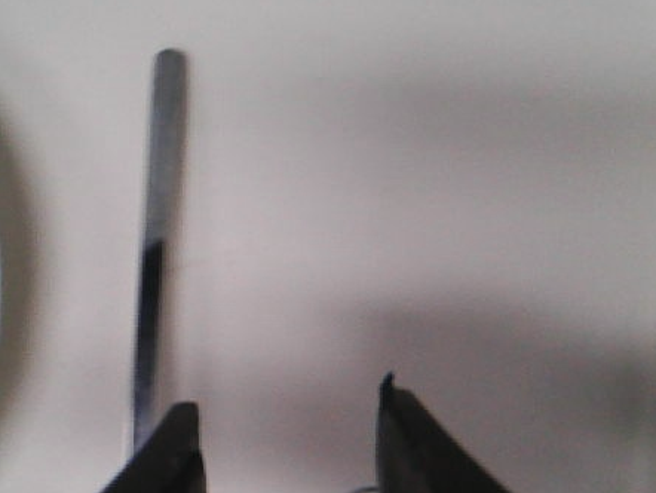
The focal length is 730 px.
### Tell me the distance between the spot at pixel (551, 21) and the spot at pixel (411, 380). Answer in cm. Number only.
10.6

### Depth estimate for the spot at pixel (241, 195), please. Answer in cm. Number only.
20.3

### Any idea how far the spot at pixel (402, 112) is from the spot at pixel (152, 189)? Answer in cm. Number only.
7.4

